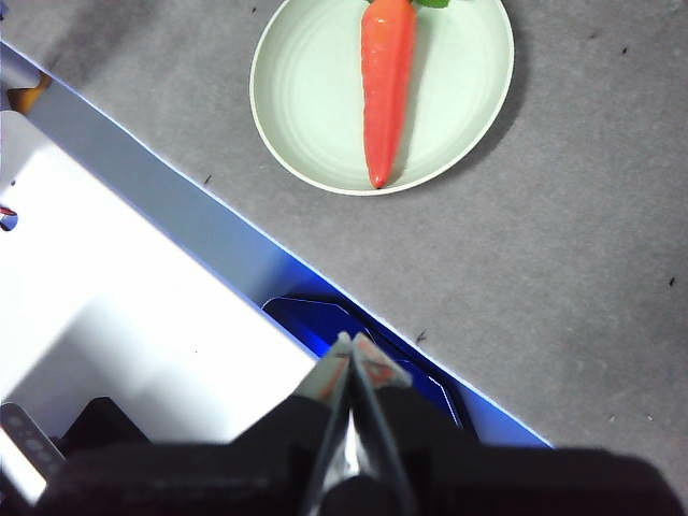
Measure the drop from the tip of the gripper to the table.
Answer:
The drop is 21.3 cm.
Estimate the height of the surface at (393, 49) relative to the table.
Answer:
Its height is 3.4 cm.
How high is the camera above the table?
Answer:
It's 34.5 cm up.
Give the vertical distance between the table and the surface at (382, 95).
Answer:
It's 3.3 cm up.
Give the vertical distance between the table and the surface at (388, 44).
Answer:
Its height is 3.6 cm.
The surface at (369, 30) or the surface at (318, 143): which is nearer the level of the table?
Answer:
The surface at (318, 143) is lower.
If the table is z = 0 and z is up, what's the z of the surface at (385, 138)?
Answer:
Its height is 3.0 cm.
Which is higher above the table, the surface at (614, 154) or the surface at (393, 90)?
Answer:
It's the surface at (393, 90).
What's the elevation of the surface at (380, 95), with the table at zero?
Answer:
It's 3.3 cm up.
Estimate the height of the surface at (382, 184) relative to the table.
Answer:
It's 1.8 cm up.
